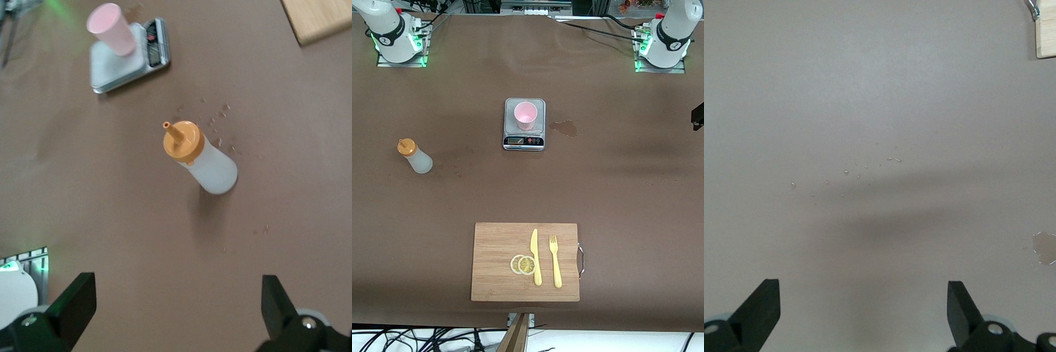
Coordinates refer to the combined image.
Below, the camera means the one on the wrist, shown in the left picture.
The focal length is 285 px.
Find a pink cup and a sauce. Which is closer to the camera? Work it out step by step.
Pink cup: pixel (107, 26), depth ≈ 57.5 cm
Sauce: pixel (198, 157), depth ≈ 36.4 cm
Compare the depths: 36.4 < 57.5
Closer to the camera: sauce
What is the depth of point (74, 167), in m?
0.657
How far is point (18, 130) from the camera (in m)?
0.782
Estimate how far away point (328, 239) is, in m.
0.417
